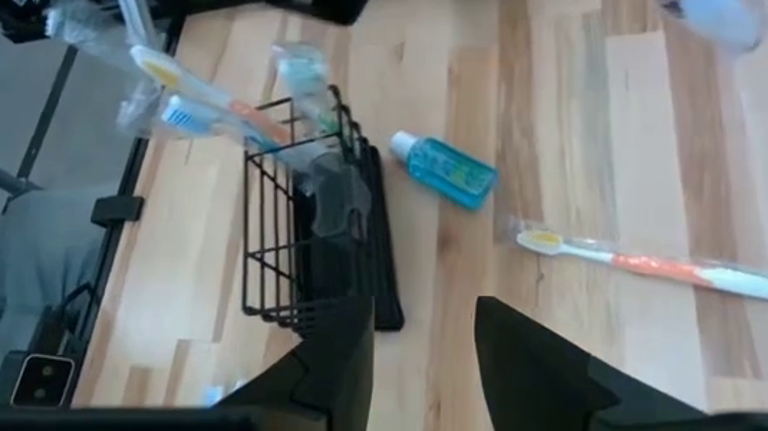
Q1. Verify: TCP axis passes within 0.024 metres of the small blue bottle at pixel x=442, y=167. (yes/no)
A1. no

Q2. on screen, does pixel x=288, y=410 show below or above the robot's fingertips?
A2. below

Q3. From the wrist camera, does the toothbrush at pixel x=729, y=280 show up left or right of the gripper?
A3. right

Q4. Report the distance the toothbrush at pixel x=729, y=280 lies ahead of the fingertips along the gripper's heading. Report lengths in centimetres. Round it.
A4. 17 centimetres

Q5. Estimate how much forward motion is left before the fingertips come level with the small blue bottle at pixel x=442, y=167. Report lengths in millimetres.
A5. 268 millimetres

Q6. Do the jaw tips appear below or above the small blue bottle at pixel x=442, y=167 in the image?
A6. below

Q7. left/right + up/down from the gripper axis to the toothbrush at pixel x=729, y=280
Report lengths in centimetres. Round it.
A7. 21 centimetres right, then 7 centimetres down

